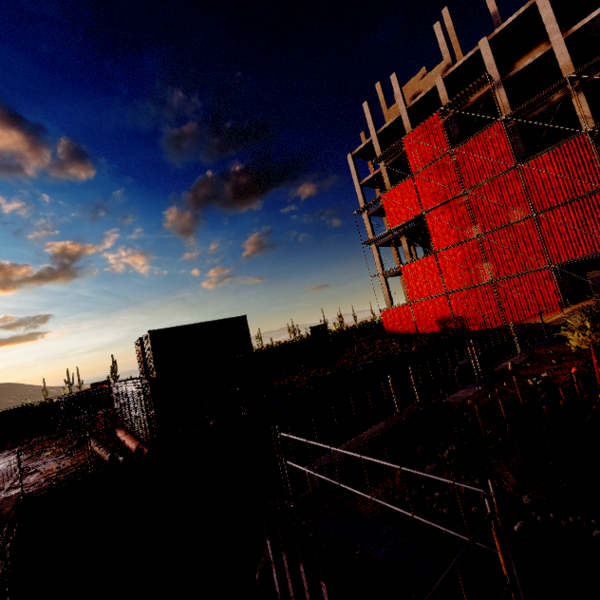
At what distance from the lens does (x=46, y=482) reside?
10.7 metres

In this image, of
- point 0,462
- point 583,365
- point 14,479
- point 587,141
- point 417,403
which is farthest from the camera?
point 587,141

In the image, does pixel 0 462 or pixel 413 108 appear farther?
pixel 413 108

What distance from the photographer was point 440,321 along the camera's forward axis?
29.2 m

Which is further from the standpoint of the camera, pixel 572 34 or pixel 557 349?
pixel 572 34

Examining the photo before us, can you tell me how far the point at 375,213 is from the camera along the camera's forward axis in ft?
122

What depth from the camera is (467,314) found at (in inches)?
1070

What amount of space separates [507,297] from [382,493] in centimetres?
2702

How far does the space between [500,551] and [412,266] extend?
3073 centimetres

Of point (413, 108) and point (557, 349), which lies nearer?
point (557, 349)

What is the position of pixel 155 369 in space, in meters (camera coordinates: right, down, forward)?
(-8.02, 3.86, 16.88)

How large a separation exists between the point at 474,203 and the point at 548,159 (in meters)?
6.31

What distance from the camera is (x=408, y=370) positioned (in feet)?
70.7

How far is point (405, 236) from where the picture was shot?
33.5 meters

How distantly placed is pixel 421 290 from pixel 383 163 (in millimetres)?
15384

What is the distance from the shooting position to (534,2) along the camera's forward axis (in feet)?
75.9

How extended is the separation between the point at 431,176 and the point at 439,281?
32.4 feet

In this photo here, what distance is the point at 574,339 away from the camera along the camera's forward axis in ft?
40.2

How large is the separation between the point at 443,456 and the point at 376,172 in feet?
116

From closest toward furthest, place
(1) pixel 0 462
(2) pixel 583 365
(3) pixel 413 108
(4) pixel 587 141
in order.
(2) pixel 583 365
(1) pixel 0 462
(4) pixel 587 141
(3) pixel 413 108

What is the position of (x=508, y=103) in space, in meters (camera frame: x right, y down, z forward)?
(17.00, -16.07, 24.74)

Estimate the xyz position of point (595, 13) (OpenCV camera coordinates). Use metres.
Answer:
(20.12, -19.47, 20.65)

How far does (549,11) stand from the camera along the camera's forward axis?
22.2 m
